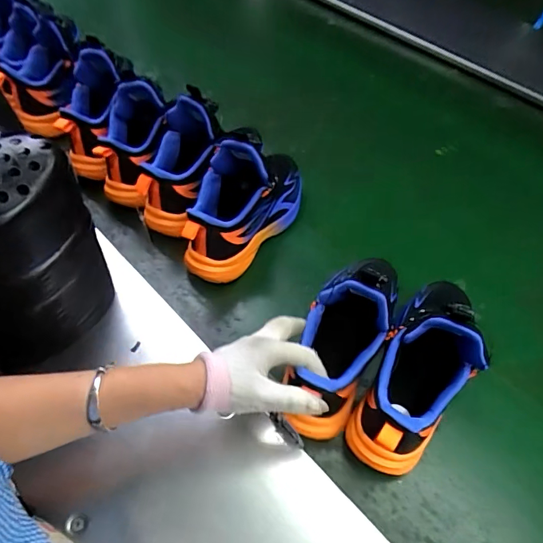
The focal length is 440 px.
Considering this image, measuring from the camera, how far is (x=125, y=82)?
0.63 metres

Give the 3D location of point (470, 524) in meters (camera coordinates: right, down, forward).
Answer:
(0.193, 0.248, 0.407)

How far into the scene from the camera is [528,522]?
0.41 metres

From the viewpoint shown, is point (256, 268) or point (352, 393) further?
point (256, 268)

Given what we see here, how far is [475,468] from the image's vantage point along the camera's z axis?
44.5 cm

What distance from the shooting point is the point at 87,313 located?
498 millimetres

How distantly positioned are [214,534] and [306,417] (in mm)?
140

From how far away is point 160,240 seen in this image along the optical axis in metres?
0.62

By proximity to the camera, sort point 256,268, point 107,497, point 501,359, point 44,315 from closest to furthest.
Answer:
point 107,497
point 44,315
point 501,359
point 256,268

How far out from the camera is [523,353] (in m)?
0.54

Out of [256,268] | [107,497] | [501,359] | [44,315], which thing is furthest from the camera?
[256,268]

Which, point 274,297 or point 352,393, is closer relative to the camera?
point 352,393

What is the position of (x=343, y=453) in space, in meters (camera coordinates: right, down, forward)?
(0.075, 0.193, 0.443)

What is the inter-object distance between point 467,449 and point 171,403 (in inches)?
12.56

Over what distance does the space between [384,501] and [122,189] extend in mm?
526

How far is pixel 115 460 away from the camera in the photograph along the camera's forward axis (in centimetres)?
40.9

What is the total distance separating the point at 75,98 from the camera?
720mm

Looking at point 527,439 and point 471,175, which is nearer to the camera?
point 527,439

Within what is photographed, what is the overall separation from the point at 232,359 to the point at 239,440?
0.353ft

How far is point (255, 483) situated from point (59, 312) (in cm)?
27.9

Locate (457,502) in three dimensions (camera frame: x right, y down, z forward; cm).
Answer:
(18.6, 23.2, 42.1)

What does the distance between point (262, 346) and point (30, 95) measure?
2.082 feet

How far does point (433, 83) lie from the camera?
1.01 m
